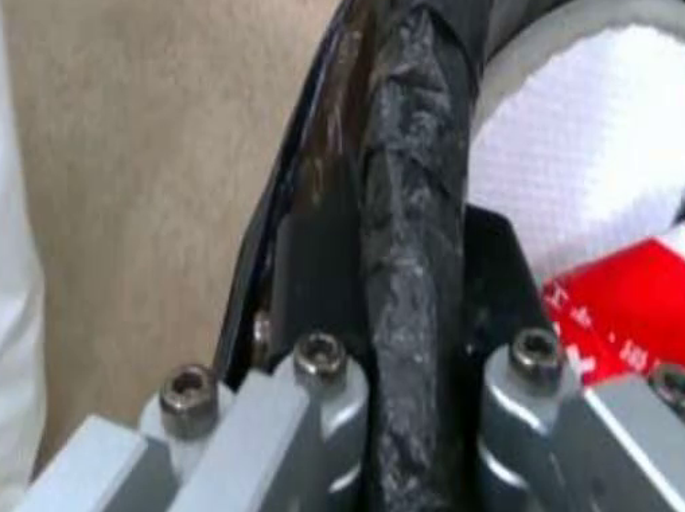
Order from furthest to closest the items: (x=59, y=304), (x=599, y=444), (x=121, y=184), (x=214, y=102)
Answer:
1. (x=214, y=102)
2. (x=121, y=184)
3. (x=59, y=304)
4. (x=599, y=444)

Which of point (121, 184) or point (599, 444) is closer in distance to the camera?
point (599, 444)

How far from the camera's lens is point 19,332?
39.7cm

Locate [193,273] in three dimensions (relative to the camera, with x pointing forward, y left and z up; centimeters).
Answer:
(60.1, 13.5, -1.0)

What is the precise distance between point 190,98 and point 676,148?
0.579m

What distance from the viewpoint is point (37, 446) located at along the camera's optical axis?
0.446 metres

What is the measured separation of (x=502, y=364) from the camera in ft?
0.306

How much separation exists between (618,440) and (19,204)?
14.28 inches

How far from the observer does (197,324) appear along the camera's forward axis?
1.900 ft

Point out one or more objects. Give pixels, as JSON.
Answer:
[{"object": "crinkled black liner", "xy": [413, 257]}]

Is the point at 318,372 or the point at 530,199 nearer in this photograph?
the point at 318,372

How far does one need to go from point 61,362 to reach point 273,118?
0.306 meters

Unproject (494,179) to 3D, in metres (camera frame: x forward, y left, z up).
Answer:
(0.187, -0.043, 0.017)

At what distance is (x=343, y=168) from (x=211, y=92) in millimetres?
633

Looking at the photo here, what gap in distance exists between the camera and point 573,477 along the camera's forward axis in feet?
0.269

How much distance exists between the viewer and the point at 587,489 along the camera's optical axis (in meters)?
0.080

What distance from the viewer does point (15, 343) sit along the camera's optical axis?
15.61 inches

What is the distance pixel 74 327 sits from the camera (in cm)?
54.0
